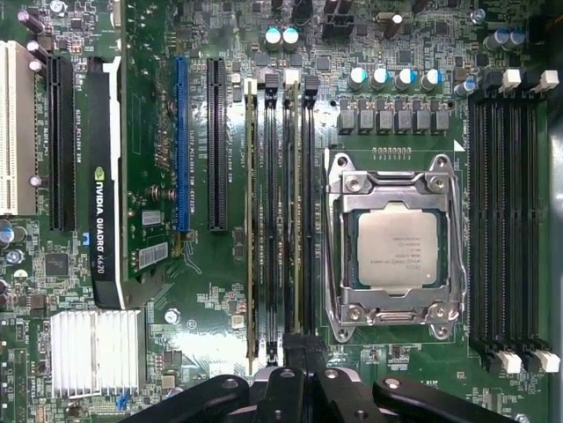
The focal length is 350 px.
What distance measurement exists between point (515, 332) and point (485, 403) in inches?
1.73

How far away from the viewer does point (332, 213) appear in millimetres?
189

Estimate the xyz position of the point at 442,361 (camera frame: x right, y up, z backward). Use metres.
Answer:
(0.091, -0.081, -0.194)

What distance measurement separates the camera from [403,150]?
0.630 ft

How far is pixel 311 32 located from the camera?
0.19m

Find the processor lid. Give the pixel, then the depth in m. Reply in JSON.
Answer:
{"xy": [398, 250], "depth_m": 0.185}

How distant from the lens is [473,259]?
0.19m

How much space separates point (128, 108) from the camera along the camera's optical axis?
119 millimetres

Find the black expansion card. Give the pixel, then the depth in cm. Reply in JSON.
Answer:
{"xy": [104, 175], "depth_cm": 11.8}

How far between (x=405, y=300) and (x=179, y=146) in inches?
5.65

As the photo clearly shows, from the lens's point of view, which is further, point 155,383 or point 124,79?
point 155,383

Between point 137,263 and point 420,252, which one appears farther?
point 420,252

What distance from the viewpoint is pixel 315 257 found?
0.19 m

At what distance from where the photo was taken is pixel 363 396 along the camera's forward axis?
0.10 meters

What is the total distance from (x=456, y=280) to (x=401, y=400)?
11.1 cm

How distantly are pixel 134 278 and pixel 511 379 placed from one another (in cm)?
20.9

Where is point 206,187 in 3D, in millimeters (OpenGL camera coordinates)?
(-40, 16, -188)

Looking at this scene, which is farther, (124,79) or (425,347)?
(425,347)

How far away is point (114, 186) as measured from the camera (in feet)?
0.39
